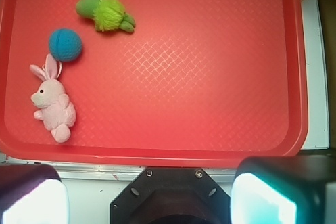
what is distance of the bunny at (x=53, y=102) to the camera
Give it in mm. 286 mm
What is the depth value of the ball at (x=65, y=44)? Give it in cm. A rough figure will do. 29 cm
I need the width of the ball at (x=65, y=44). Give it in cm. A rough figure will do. 4 cm
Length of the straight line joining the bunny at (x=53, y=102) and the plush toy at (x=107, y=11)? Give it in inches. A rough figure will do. 5 in
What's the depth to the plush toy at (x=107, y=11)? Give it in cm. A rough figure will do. 30 cm
